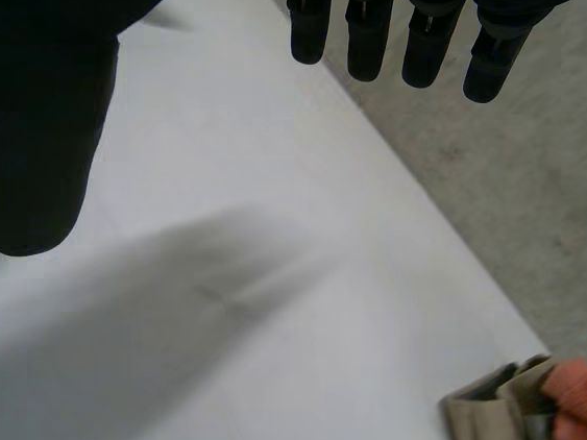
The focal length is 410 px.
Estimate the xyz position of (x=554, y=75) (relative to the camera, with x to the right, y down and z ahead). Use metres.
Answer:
(0.359, -0.199, 0.566)

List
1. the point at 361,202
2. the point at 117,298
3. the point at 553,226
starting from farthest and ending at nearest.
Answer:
the point at 553,226 → the point at 361,202 → the point at 117,298

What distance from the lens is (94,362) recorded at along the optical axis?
214mm

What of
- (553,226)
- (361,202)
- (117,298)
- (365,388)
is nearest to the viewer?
(117,298)

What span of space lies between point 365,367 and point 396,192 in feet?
1.047

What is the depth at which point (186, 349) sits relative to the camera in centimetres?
24.5

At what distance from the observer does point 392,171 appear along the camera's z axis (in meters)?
0.632

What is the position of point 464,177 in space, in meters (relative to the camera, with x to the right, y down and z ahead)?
(0.273, -0.067, 0.657)

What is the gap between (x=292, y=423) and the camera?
255mm

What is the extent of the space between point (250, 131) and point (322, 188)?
0.098m

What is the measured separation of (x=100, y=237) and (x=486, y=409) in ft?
0.998

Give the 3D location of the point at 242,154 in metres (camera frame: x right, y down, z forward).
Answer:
(-0.049, -0.062, 0.392)

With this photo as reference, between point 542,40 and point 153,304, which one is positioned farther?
point 542,40

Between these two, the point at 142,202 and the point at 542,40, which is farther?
the point at 542,40

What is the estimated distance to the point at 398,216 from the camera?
54.2 centimetres

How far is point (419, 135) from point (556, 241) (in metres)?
0.260

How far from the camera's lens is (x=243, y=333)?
0.896 ft

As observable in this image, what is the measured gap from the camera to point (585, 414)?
0.300 m

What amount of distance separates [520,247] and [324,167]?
0.363 meters

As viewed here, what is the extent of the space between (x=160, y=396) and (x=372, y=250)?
0.902 feet

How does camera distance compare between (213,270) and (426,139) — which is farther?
(426,139)

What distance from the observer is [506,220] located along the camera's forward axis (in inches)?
25.07

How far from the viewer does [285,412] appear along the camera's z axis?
0.843 feet
